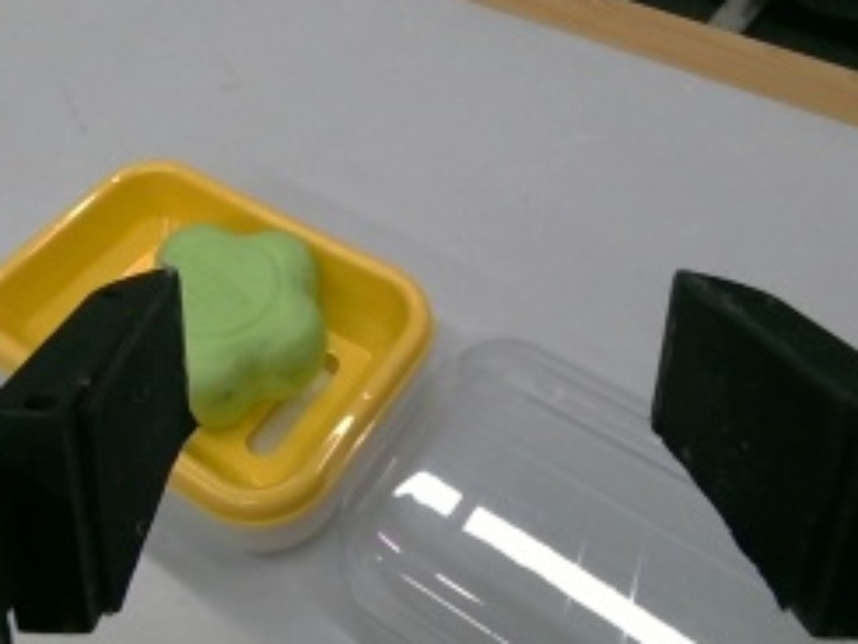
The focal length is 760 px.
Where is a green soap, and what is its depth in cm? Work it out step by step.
Location: (250, 309)
Opposite edges: (230, 231), (266, 398)
Size in the image = sqrt((266 - 230)**2 + (398 - 231)**2) = 171 px
Physical size ~ 5.4 cm
Distance from the camera = focal length * physical size / size in the image = 760 * 5.4 / 171 = 24.0 cm
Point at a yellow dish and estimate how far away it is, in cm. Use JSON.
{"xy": [92, 250], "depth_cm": 26.7}
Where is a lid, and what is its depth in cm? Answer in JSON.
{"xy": [562, 593], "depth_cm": 21.2}
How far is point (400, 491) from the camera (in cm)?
23.1
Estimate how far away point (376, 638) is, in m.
0.206
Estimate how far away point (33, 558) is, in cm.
6.9
